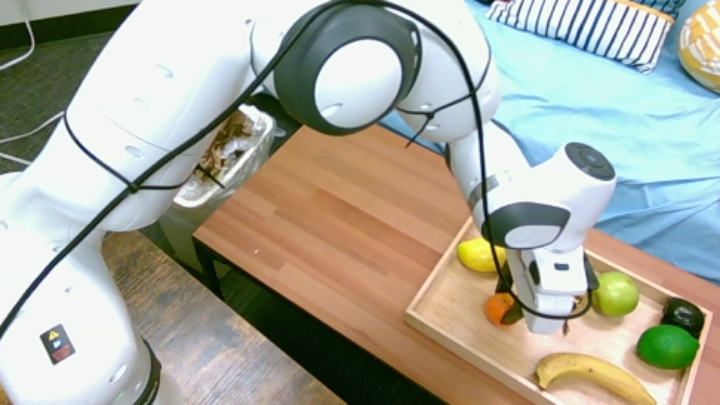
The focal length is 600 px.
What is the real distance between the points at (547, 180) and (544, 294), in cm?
17.6
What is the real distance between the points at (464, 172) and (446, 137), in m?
0.245
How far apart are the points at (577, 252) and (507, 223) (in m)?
0.159
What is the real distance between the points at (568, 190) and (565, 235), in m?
0.062
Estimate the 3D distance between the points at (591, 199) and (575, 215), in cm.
2.8
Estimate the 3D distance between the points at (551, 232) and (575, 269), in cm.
10.7
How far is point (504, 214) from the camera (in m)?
0.731
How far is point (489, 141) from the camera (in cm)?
58.2
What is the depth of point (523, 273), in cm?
89.3
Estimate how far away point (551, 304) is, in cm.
81.0
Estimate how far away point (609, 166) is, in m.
0.739
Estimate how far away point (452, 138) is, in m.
0.568
